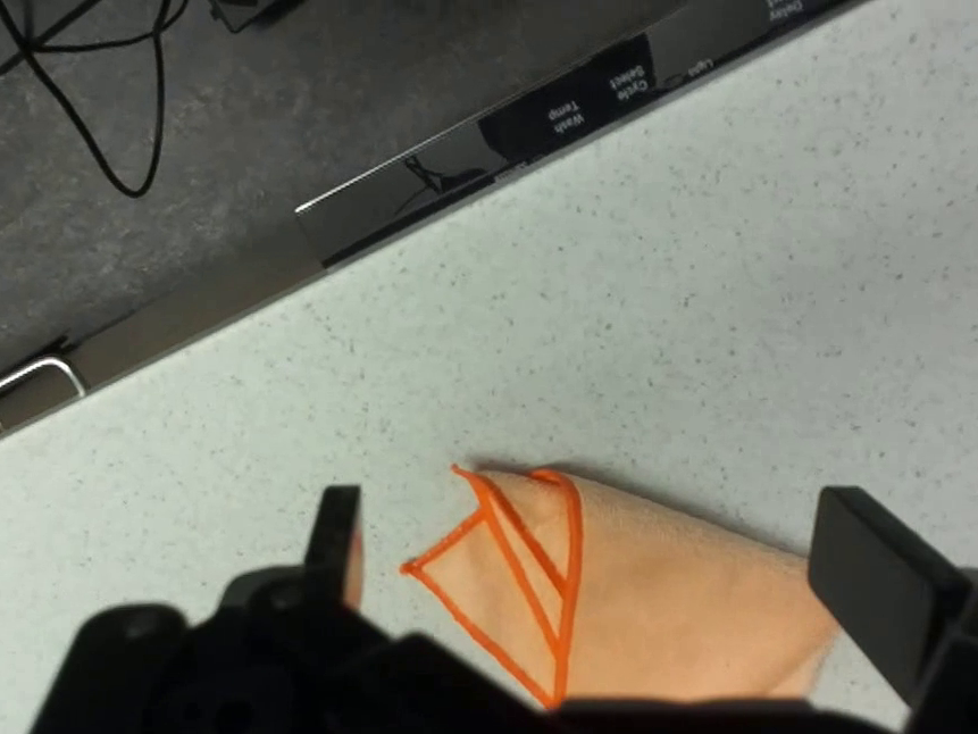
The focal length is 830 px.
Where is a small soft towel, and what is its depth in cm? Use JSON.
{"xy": [625, 603], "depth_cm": 37.0}
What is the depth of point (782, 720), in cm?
9.4
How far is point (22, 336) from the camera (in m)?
1.365
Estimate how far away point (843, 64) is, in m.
0.298
